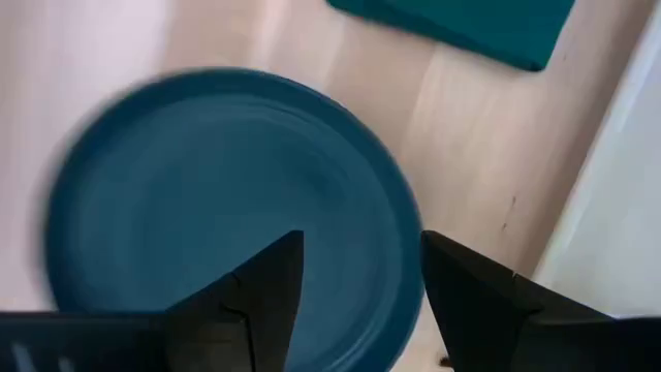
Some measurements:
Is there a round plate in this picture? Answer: Yes, there is.
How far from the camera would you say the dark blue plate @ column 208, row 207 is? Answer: ~177 millimeters.
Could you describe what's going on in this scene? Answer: A round, dark blue plate lies on a pale wood-look surface, with two black gripper fingers reaching in from the bottom of the view. Part of a dark green object shows at the top, and something white runs along the right side.
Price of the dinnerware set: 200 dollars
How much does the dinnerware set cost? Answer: 200 dollars
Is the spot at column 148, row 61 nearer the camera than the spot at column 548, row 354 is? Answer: No.
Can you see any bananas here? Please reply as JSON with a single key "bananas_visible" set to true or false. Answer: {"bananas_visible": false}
